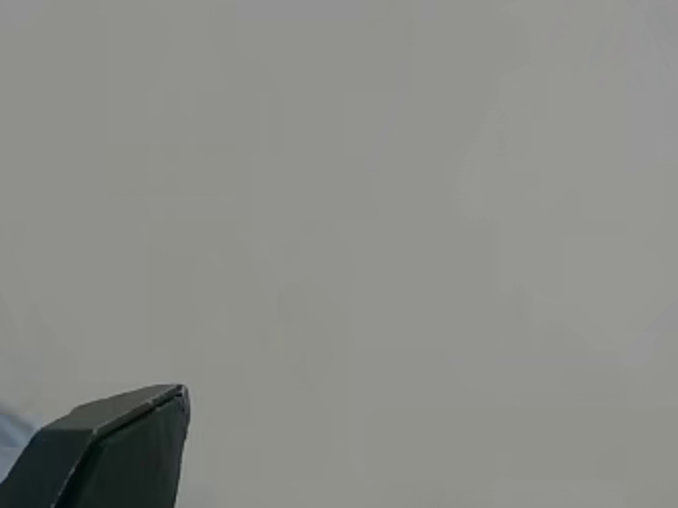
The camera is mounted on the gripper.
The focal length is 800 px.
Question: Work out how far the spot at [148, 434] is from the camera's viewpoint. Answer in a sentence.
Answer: Its depth is about 8.7cm.

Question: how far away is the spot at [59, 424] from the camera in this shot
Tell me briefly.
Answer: 7.9cm from the camera.

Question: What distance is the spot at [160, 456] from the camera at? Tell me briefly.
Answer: Depth: 9.1cm.

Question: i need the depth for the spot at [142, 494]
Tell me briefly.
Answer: Depth: 8.4cm.

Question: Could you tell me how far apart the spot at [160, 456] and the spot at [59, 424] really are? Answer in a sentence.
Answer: They're about 1.5cm apart.

